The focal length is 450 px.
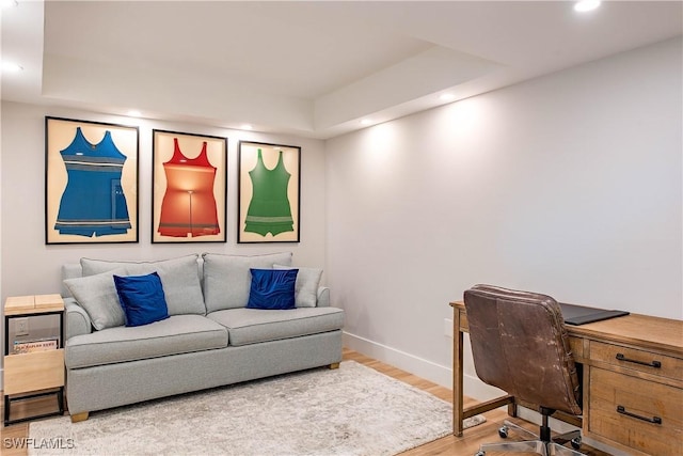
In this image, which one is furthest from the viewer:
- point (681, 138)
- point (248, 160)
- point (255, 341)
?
point (248, 160)

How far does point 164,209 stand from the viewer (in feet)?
13.8

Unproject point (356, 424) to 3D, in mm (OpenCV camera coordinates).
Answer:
(100, 1265, 2912)

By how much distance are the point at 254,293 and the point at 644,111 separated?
10.5 feet

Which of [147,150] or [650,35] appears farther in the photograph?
[147,150]

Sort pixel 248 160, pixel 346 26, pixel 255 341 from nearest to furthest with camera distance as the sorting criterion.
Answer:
1. pixel 346 26
2. pixel 255 341
3. pixel 248 160

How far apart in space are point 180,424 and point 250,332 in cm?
85

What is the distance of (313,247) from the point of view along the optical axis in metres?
5.15

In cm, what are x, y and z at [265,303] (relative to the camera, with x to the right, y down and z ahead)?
(-69, 68, 406)

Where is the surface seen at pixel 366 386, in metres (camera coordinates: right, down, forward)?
(0.20, 1.26, 3.61)

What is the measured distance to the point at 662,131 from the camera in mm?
2441

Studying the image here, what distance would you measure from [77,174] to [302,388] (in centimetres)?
258

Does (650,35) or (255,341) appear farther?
(255,341)

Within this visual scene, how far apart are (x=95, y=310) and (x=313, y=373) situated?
1.79 metres

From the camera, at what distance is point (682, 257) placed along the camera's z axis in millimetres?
2354

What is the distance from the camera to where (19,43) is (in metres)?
2.39

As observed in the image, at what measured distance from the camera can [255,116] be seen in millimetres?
4363

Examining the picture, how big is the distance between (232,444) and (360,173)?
284 cm

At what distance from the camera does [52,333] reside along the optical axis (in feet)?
12.0

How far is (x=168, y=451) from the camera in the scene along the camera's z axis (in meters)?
2.56

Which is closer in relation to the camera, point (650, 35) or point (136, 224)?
point (650, 35)

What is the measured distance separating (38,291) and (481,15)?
3779mm

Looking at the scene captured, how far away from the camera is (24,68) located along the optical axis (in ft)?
9.26
